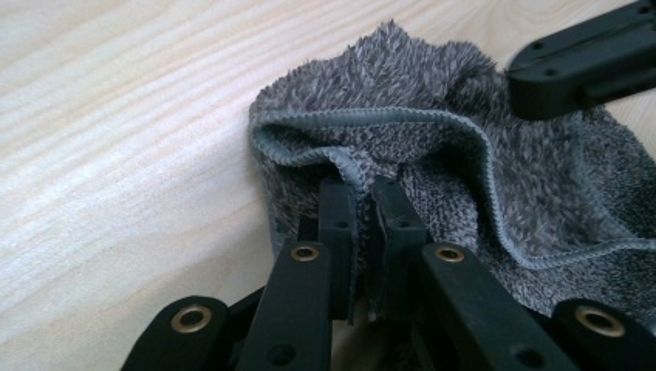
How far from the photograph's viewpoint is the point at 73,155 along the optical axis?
0.401ft

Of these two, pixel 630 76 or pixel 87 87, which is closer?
pixel 630 76

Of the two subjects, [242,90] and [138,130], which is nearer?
[138,130]

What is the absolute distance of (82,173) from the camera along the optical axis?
0.120 metres

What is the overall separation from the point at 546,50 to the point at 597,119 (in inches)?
5.51

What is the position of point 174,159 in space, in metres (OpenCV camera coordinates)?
(-0.061, -0.010, 0.132)

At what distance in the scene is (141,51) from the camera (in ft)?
0.485

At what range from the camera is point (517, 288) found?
150 millimetres

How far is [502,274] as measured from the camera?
0.148 m

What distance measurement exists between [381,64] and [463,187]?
0.073m

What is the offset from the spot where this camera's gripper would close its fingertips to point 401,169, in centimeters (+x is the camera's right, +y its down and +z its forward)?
(1.9, -1.4, 1.7)

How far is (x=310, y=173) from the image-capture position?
0.119 metres

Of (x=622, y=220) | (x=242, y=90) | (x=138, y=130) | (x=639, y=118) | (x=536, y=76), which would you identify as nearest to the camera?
(x=536, y=76)

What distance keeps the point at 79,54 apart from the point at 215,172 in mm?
76

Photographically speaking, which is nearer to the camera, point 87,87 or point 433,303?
point 433,303

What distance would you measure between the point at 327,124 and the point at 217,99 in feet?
0.218

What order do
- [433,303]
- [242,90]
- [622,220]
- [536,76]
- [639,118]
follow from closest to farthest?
[433,303] → [536,76] → [242,90] → [622,220] → [639,118]

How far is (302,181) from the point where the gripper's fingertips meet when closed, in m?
0.021

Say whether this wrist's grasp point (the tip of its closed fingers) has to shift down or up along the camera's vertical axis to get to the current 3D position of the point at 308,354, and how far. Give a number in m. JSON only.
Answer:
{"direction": "down", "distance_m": 0.016}

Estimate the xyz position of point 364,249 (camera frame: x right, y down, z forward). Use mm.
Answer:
(10, 17, 92)

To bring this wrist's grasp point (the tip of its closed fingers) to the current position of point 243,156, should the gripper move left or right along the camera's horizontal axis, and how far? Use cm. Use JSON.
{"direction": "left", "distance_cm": 4.5}

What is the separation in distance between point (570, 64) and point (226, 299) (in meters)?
0.127

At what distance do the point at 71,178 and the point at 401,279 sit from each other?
118mm

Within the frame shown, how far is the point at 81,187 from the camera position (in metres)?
0.118

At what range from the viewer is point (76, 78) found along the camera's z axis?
0.134m

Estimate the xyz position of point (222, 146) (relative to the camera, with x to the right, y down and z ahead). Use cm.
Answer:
(-4.4, -1.7, 14.1)

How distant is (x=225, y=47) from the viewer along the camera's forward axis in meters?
0.162
